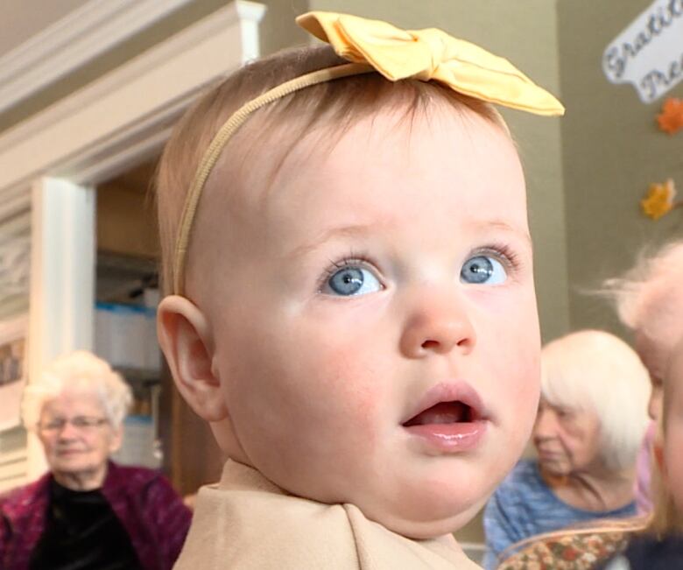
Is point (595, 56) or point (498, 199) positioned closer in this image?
point (498, 199)

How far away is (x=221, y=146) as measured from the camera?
0.69m

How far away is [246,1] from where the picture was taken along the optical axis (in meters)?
2.67

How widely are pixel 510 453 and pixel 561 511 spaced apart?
1343mm

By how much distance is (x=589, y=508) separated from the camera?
6.22 ft

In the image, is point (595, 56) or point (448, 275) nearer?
point (448, 275)

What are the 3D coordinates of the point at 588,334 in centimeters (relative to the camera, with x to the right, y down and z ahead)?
(43, 9, 195)

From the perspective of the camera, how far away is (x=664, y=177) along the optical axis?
2469 mm

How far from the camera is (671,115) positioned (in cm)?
246

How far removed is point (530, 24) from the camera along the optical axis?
2822 mm

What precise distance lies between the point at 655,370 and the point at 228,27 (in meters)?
1.64

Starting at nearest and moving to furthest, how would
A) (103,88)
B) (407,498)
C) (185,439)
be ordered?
(407,498) < (103,88) < (185,439)

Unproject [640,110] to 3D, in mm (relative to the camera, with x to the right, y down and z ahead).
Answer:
(684, -399, 2562)

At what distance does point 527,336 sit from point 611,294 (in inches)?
70.3

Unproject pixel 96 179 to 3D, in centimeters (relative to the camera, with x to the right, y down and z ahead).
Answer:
(-74, -32, 339)

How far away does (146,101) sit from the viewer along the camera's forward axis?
9.70 ft

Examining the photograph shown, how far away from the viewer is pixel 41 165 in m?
3.36

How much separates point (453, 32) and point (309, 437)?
2132mm

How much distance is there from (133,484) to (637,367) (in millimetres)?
1187

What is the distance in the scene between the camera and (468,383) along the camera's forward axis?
0.61 metres

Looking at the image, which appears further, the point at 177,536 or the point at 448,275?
the point at 177,536

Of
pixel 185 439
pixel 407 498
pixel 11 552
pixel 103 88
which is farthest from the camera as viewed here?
pixel 185 439

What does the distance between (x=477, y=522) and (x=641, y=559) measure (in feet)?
4.82
